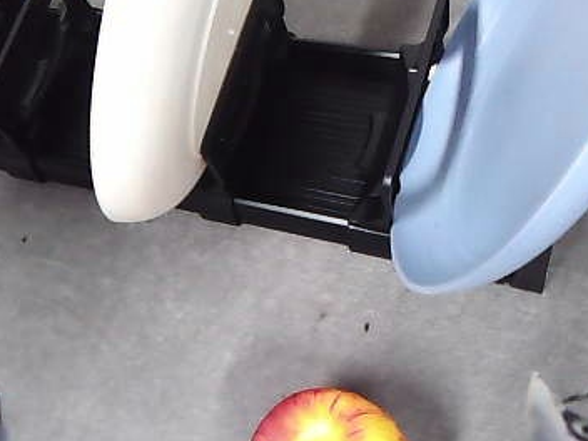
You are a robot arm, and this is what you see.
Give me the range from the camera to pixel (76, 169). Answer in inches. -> 17.4 inches.
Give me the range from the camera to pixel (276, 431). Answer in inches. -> 12.4 inches.
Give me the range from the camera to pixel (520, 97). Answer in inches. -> 13.5 inches.
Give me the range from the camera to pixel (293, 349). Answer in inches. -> 15.4 inches.
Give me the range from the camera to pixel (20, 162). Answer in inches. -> 17.8 inches.
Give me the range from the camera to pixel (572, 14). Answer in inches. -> 11.9 inches.
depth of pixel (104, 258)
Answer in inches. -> 17.2 inches.
